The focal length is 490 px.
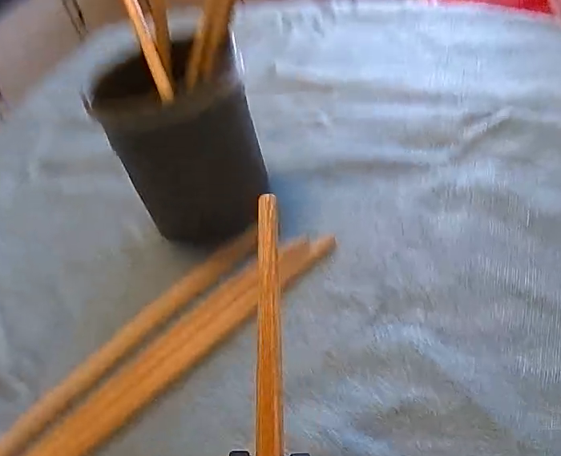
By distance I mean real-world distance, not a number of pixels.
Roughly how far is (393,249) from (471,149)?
0.373ft

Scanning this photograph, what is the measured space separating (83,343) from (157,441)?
91mm

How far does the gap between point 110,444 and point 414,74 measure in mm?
382

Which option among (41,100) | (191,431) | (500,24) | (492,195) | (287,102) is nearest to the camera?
(191,431)

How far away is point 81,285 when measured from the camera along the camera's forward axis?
32.4 centimetres

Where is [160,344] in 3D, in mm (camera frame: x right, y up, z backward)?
(-70, -66, -274)

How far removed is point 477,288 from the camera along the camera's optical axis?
26.0 centimetres

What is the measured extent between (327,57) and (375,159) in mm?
172

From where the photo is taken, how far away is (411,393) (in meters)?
0.226

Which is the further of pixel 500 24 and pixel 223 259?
pixel 500 24

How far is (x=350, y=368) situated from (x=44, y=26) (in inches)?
53.20

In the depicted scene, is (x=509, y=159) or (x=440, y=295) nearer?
(x=440, y=295)

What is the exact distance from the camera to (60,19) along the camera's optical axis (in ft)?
4.091

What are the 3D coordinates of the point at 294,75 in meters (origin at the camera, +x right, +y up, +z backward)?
(0.014, 0.147, -0.455)

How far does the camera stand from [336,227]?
0.311m

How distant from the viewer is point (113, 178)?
1.321ft

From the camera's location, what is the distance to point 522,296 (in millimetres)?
251

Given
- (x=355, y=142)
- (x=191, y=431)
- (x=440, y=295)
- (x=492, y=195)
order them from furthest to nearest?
(x=355, y=142) → (x=492, y=195) → (x=440, y=295) → (x=191, y=431)

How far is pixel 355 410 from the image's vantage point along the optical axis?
226mm

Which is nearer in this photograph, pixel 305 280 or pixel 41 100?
pixel 305 280

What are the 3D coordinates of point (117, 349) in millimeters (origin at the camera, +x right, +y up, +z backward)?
(-99, -71, -279)

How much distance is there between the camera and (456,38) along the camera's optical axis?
0.462 m
